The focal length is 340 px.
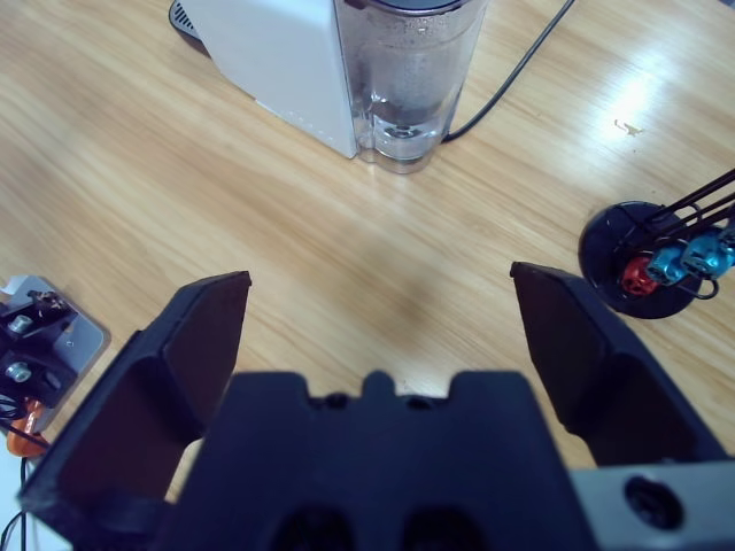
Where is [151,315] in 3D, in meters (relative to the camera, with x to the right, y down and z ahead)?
(-0.212, 0.022, 0.319)

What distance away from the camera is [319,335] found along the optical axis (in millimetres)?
312

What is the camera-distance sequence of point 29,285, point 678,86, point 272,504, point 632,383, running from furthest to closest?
point 678,86 → point 29,285 → point 632,383 → point 272,504

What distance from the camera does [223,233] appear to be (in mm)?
333

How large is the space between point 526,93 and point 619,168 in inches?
4.74

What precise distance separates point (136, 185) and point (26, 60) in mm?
250

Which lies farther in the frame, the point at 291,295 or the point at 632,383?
the point at 291,295

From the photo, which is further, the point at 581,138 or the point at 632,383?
the point at 581,138

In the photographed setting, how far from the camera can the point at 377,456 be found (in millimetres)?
46

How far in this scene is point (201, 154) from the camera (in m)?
0.351

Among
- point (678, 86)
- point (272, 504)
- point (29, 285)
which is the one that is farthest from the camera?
point (678, 86)

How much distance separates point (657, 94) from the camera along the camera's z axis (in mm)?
349

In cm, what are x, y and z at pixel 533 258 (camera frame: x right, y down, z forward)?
(14.7, -3.1, 32.0)

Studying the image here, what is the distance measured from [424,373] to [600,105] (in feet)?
1.079

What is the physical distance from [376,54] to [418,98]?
46 millimetres

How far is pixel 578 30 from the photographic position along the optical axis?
14.41 inches

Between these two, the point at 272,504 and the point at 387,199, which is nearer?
the point at 272,504

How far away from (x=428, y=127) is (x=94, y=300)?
347mm

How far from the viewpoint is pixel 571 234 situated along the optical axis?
0.323 m

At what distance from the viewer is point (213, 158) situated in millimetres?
349

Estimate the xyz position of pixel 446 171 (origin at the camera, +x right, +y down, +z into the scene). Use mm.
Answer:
(69, -119, 339)

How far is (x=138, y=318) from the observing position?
0.319 m

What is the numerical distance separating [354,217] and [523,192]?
6.57 inches
